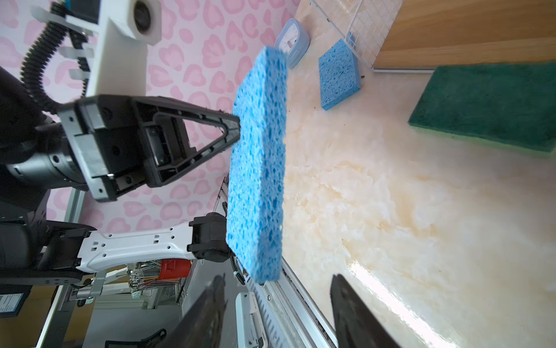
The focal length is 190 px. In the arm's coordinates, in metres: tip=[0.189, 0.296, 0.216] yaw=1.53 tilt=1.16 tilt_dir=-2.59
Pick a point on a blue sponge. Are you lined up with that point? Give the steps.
Blue sponge: pixel (255, 189)
Going straight down, the gripper lands at: (429, 274)
Offset right in the image ≈ -0.011 m
Offset up in the image ≈ 0.048 m
Image right, in the arm's axes = (cos(yaw), sin(yaw)) = (cos(1.53), sin(1.53)) = (0.041, 0.999)
Image up, in the arm's axes = (-sin(yaw), cos(yaw)) = (-0.999, 0.041)
Move = offset right * image right + offset up * image up = -0.011 * (0.041, 0.999) + 0.048 * (-0.999, 0.041) = (-0.048, -0.009) m
Goal = tip + move = (0.189, 0.296) + (-0.048, -0.009) = (0.141, 0.287) m
Distance to move = sqrt((-0.048)^2 + (-0.009)^2) = 0.049 m
Lined up (within 0.02 m)? 0.049 >= 0.02, so no
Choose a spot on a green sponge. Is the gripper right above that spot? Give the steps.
Green sponge: pixel (489, 102)
Going straight down, the gripper lands at: (429, 274)
Offset right in the image ≈ 0.092 m
Offset up in the image ≈ 0.147 m
Image right, in the arm's axes = (cos(yaw), sin(yaw)) = (cos(1.53), sin(1.53)) = (0.041, 0.999)
Image up, in the arm's axes = (-sin(yaw), cos(yaw)) = (-0.999, 0.041)
Move = offset right * image right + offset up * image up = 0.092 * (0.041, 0.999) + 0.147 * (-0.999, 0.041) = (-0.143, 0.098) m
Goal = tip + move = (0.189, 0.296) + (-0.143, 0.098) = (0.046, 0.394) m
Distance to move = sqrt((-0.143)^2 + 0.098^2) = 0.173 m
Lined up (within 0.02 m)? 0.173 >= 0.02, so no
